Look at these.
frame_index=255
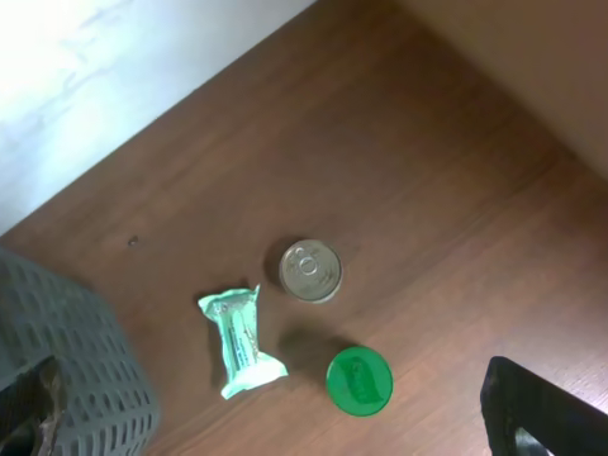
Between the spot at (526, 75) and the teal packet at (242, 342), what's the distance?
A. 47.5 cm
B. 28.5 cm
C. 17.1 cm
A.
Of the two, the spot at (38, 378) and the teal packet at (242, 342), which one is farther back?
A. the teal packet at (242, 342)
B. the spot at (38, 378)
A.
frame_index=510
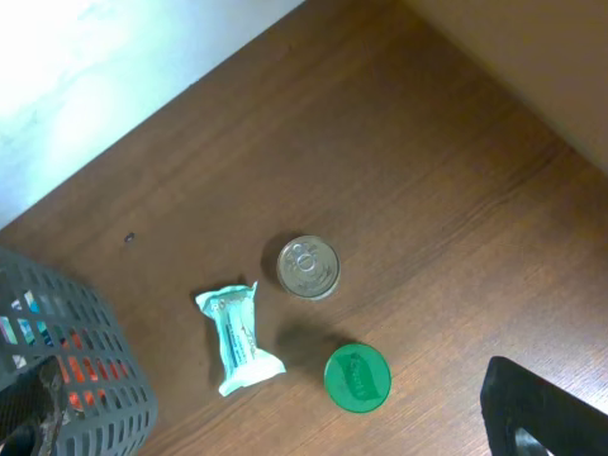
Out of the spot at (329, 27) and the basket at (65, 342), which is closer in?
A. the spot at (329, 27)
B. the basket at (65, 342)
B.
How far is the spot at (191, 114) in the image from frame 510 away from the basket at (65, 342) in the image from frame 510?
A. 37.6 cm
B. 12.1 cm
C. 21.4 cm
A.
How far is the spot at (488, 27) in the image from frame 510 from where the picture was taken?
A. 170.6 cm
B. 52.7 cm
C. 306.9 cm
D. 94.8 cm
B.
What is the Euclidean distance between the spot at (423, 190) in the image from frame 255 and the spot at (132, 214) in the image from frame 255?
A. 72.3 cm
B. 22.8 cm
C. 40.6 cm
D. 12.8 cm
C.
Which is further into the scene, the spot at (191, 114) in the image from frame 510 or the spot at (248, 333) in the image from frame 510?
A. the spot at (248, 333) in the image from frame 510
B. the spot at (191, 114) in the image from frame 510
B.
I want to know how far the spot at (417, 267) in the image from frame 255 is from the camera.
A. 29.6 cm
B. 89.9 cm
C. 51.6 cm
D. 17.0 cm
C.
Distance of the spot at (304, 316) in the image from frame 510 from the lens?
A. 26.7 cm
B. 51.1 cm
B.
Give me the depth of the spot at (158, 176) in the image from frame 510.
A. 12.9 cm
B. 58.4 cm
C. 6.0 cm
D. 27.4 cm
B.
